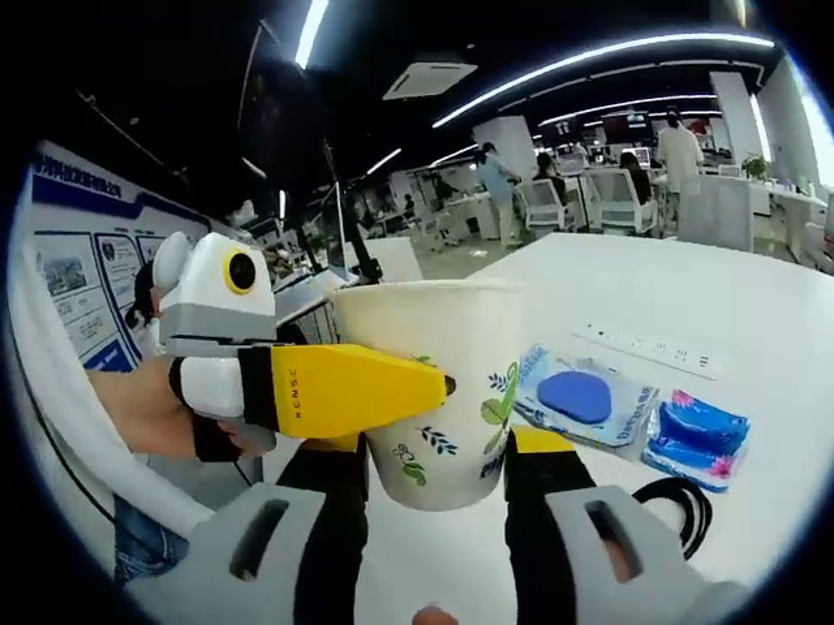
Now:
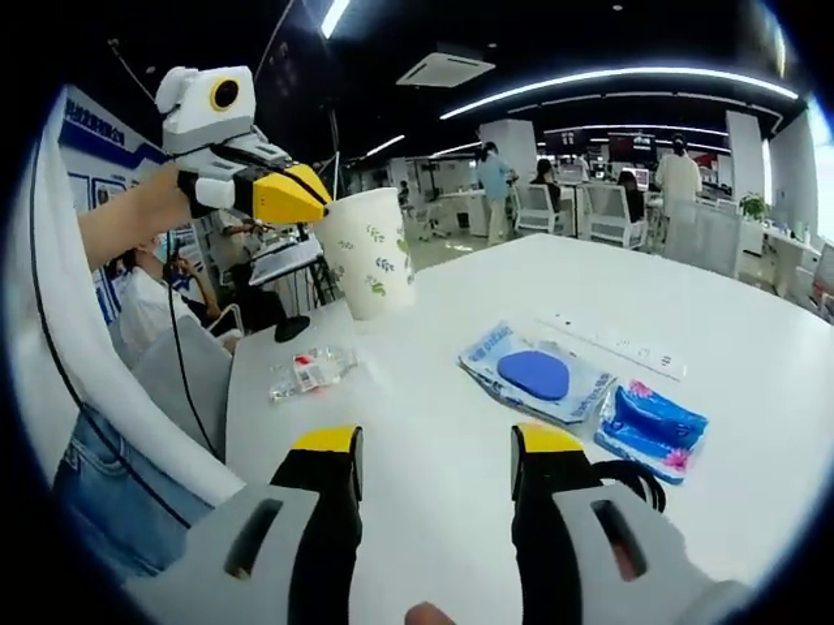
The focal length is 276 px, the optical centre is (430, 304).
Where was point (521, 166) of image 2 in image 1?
[522, 163]
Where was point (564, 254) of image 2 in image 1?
[583, 253]
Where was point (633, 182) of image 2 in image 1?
[635, 163]
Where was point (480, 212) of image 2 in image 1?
[488, 215]
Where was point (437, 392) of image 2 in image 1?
hidden
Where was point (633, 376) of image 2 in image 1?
[674, 385]
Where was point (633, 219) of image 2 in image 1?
[642, 201]
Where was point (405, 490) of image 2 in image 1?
[459, 536]
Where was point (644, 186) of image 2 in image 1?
[646, 165]
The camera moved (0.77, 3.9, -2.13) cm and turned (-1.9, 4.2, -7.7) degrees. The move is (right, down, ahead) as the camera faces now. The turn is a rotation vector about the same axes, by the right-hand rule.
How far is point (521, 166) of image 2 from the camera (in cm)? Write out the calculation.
Same point in image 1: (522, 163)
Lens distortion: too large to triangulate
Estimated depth ≈ 498.3 cm
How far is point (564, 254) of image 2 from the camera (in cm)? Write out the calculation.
Same point in image 1: (583, 253)
Lens distortion: too large to triangulate
Estimated depth ≈ 80.8 cm
